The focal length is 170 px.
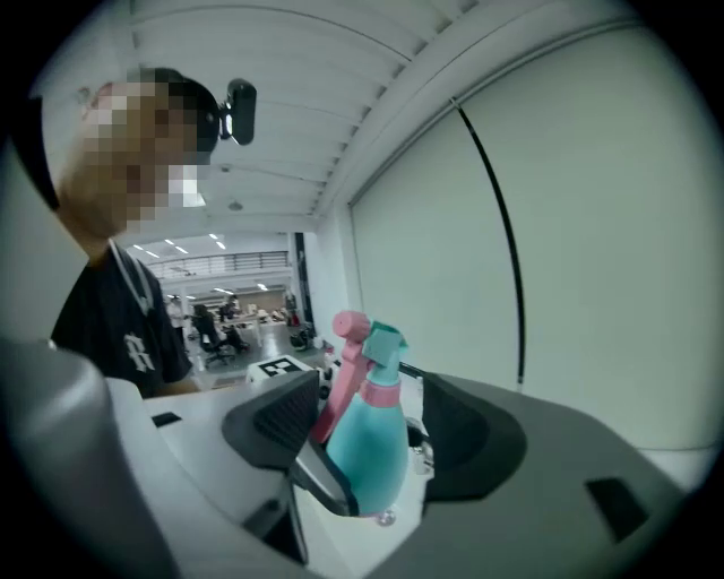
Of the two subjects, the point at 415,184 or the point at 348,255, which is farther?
the point at 348,255

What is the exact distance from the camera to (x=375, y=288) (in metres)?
2.00

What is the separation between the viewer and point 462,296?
107.1 cm

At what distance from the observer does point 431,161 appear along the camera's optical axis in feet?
3.50

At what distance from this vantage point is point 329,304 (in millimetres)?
2967

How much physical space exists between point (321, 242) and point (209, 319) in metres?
3.17

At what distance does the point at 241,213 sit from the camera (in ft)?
7.75

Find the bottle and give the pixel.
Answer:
[368, 448]

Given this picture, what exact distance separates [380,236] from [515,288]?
1331 millimetres

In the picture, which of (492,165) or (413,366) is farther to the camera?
(413,366)

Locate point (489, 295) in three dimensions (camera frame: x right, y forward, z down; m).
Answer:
(0.750, 0.904, 0.021)

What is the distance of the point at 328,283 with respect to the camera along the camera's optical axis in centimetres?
284.7

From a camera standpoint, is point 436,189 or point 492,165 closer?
point 492,165

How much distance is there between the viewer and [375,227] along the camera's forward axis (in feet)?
6.00

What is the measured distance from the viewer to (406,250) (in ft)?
4.81

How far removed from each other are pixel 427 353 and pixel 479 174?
140.1 centimetres

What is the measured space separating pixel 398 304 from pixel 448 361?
2.281 ft

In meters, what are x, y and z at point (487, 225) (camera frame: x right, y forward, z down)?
(0.720, 0.850, -0.397)
